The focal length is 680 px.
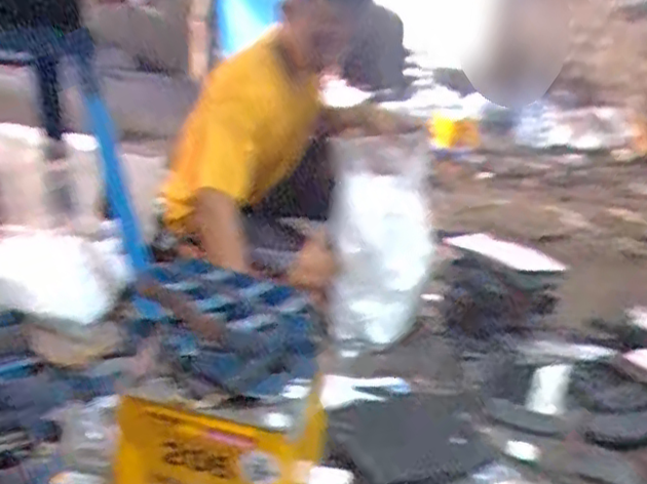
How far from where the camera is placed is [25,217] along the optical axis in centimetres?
174.3

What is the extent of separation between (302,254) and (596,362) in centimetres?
70.4

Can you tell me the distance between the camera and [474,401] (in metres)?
1.395

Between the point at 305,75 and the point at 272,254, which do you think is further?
the point at 272,254

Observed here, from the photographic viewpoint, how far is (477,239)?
5.159ft

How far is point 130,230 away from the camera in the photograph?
1454 mm

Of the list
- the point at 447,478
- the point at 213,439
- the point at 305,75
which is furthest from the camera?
the point at 305,75

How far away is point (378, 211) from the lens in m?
1.461

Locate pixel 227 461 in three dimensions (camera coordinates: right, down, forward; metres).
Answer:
(-0.117, 0.269, 0.829)

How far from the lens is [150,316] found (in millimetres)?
961

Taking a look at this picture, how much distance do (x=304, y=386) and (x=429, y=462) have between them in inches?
16.08

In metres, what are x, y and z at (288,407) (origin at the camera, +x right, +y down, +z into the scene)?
(-0.047, 0.220, 0.901)

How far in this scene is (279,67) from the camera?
1.325 m

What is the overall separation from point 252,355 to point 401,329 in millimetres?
768

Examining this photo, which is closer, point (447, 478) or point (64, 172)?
point (447, 478)

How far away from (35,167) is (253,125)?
47.2 centimetres

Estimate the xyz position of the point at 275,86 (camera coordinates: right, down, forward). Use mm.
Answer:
(-97, -315, 1373)

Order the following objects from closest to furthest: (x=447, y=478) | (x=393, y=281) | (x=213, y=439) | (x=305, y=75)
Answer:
(x=213, y=439) < (x=447, y=478) < (x=305, y=75) < (x=393, y=281)

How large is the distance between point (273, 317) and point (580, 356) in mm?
962

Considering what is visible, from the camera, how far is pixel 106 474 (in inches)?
37.29

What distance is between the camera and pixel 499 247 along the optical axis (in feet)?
5.127

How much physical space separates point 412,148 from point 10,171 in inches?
35.70

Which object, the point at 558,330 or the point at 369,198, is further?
the point at 558,330
